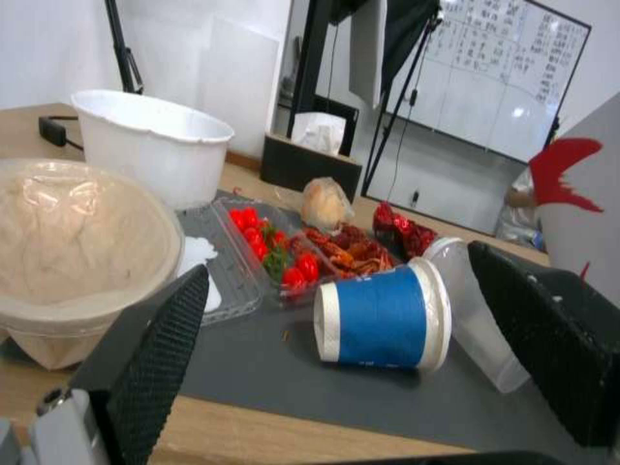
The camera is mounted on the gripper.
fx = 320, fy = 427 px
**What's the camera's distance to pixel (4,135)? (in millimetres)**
487

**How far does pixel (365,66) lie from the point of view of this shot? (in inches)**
51.0

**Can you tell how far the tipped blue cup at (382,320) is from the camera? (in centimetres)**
26.8

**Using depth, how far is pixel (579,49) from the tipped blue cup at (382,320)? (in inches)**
125.6

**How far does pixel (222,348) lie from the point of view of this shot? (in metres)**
0.261

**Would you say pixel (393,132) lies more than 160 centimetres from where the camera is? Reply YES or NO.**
YES.

